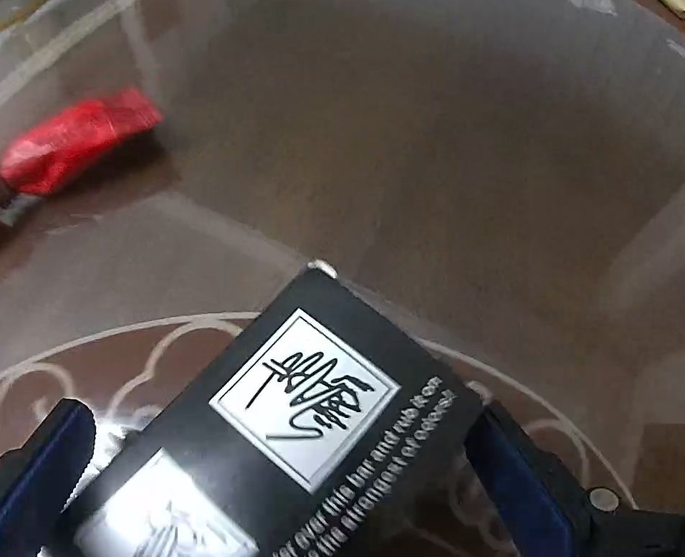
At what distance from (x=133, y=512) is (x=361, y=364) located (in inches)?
2.79

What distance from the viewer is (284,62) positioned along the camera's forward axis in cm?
22.9

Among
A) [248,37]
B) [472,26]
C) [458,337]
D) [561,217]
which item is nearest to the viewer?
[458,337]

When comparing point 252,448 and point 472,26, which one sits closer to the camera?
point 252,448

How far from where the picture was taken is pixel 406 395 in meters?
0.113

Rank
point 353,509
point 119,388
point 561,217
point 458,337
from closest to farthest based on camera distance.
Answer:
1. point 353,509
2. point 119,388
3. point 458,337
4. point 561,217

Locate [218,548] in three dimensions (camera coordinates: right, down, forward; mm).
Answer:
(-28, 65, 89)

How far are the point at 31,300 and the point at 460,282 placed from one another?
0.176m

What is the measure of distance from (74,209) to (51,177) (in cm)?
2.0

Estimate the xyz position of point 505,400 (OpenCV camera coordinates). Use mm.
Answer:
(61, 44, 150)

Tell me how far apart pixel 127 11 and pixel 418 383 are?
1.051ft

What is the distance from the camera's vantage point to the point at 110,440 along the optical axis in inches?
5.09

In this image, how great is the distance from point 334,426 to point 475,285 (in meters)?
0.091

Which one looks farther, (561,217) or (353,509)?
(561,217)

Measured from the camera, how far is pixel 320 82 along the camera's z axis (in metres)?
0.221

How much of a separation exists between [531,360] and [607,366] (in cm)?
4.0

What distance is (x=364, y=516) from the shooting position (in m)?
0.097

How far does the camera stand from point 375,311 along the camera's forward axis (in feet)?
0.405

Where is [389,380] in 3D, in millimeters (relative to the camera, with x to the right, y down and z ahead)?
(13, 27, 114)

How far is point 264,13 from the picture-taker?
25.6 cm

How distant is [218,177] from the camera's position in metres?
0.185

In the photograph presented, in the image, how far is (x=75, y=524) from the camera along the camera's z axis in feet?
0.280
